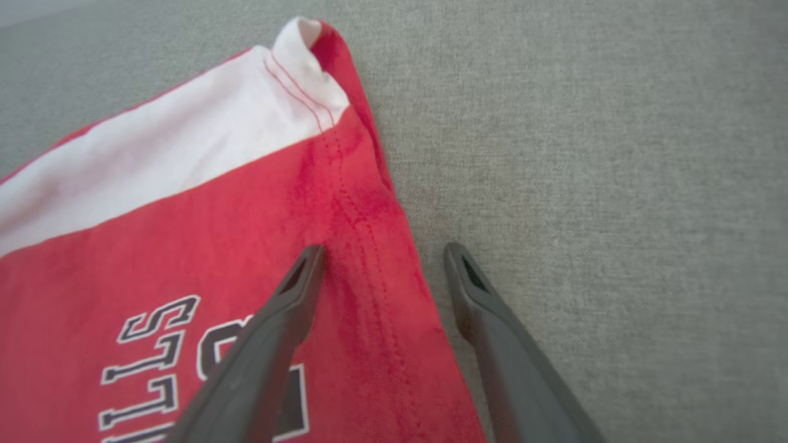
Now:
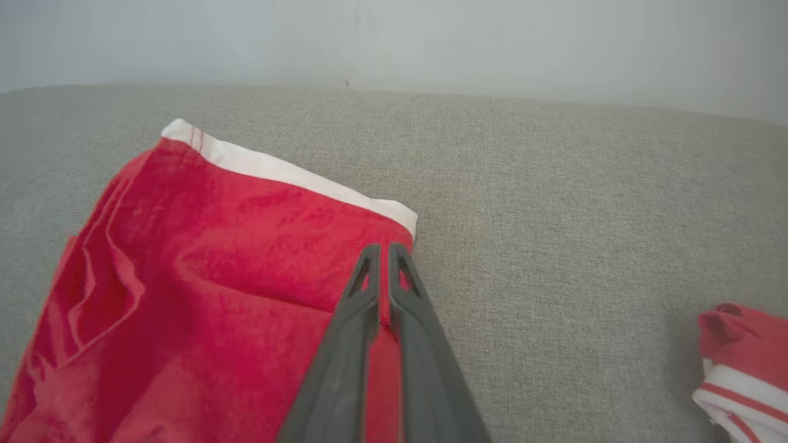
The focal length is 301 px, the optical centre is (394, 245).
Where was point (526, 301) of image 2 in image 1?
[698, 344]
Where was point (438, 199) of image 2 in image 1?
[495, 132]
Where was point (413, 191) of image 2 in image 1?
[443, 120]
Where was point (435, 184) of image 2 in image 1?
[486, 100]
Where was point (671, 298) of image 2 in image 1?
out of view
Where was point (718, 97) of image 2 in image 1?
out of view
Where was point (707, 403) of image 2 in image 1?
out of view
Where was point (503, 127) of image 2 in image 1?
out of view
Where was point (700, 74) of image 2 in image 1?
out of view
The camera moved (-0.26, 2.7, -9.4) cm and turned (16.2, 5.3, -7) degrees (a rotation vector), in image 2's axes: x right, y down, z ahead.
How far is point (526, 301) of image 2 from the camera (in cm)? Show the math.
Match in image 1: (698, 344)
Lens distortion: too large to triangulate
Depth ≈ 16.7 cm
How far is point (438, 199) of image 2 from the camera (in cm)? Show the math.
Match in image 1: (495, 132)
Lens distortion: small
Without the rotation = (495, 132) rotated by (-16.2, -5.3, 7) degrees = (467, 234)
Parallax in y = 234 - 199 = 35 px
Pixels from centre = 234 - 245 = -11 px
Depth = (focal length · move down - pixels from centre · move ahead) / parallax = (301 · 2.7 - (-11) · (-9.4)) / 35 = (812.7 - 103.4) / 35 = 709.3 / 35 = 20.3 cm
